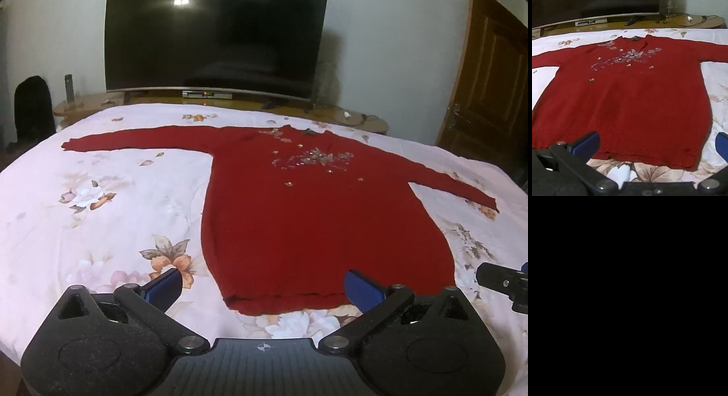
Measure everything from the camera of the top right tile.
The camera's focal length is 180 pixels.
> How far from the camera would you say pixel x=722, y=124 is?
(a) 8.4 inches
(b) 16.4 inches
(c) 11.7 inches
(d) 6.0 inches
c
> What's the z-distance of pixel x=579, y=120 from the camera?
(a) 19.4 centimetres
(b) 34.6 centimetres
b
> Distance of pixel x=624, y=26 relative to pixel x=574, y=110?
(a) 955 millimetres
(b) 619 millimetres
a
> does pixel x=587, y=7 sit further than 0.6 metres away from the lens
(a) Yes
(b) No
a
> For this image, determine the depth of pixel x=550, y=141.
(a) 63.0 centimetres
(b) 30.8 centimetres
b
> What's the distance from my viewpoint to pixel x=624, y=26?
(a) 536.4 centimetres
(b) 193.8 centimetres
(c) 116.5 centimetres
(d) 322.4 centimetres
c
